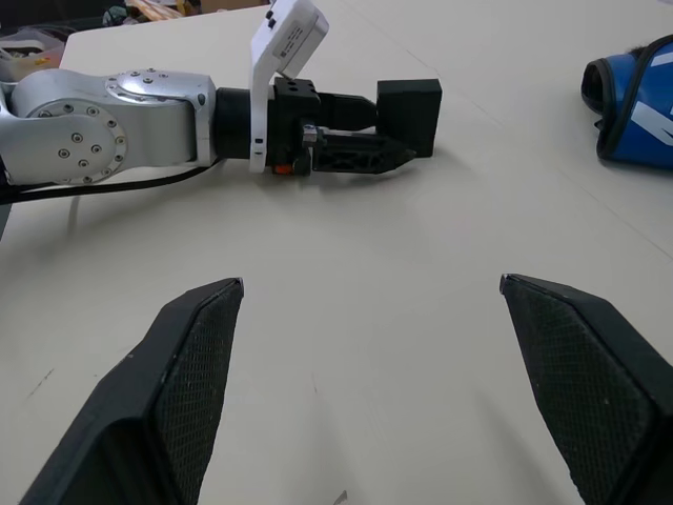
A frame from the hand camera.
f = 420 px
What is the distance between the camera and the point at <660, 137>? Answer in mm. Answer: 286 millimeters
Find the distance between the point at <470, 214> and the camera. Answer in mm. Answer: 277 millimeters
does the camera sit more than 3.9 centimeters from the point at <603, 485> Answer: yes
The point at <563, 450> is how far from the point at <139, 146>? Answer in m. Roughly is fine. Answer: 0.26 meters
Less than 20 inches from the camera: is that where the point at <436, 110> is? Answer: yes
